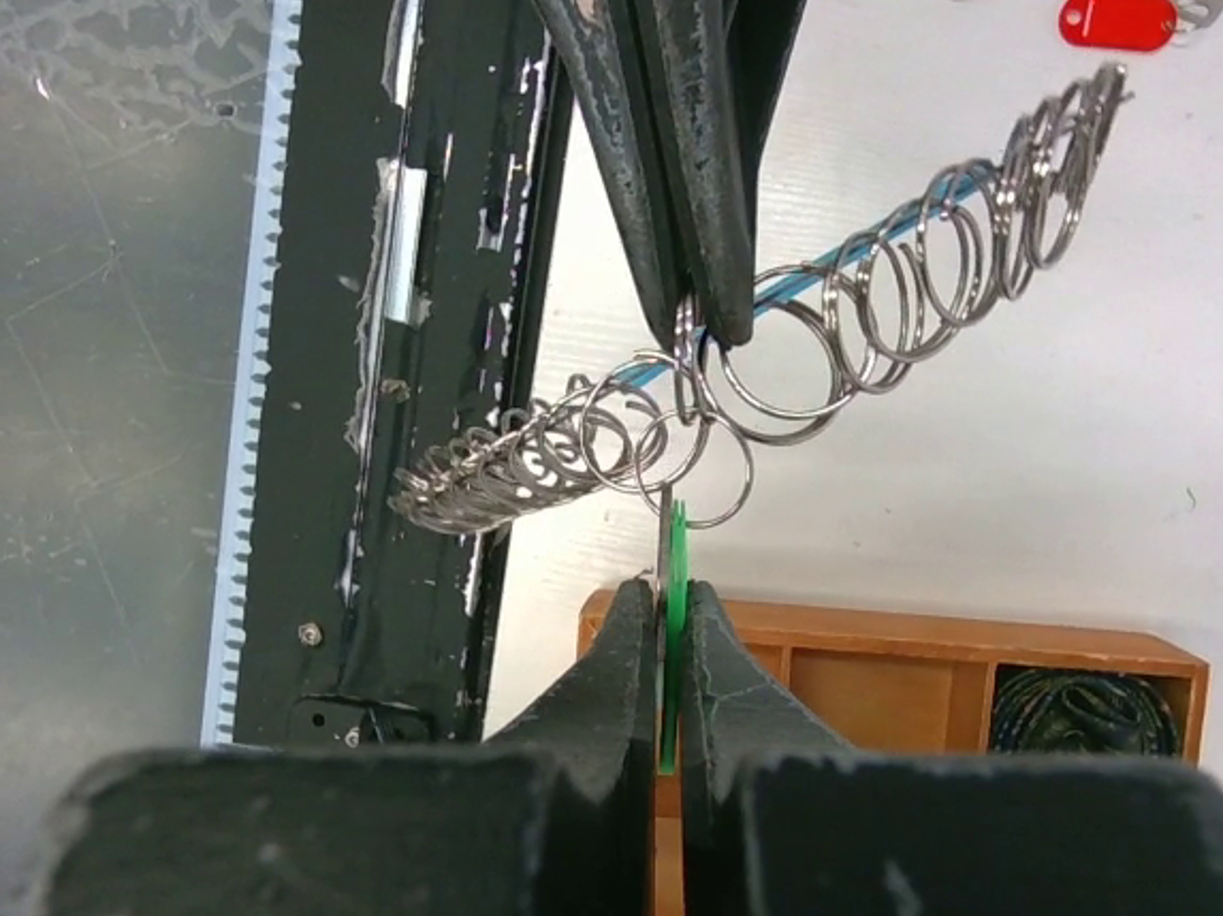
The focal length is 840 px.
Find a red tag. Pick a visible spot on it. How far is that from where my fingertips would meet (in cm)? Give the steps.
Where the fingertips would meet: at (672, 596), depth ≈ 14.9 cm
Red tag: at (1121, 20), depth ≈ 35.4 cm
Forward = object depth − fingertip depth = 35.4 − 14.9 = 20.5 cm
Right of the fingertips ≈ 19.0 cm
Down from the fingertips ≈ -22.4 cm
Straight-line distance = √(forward² + right² + down²) = √(20.5² + 19.0² + (-22.4)²) = 35.8 cm
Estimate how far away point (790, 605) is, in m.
0.389
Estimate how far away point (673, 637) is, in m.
0.116
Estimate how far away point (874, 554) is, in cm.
38.6
